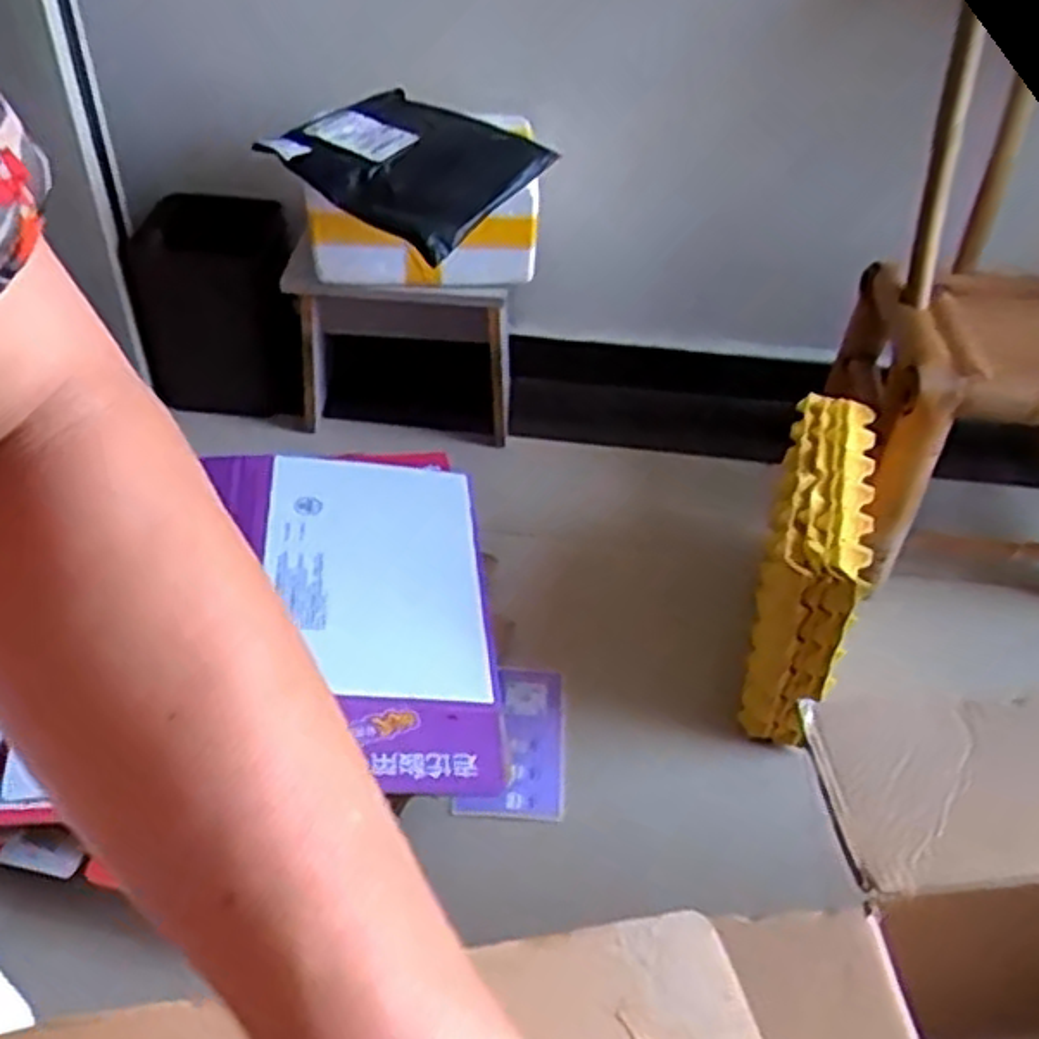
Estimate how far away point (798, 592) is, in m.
1.072
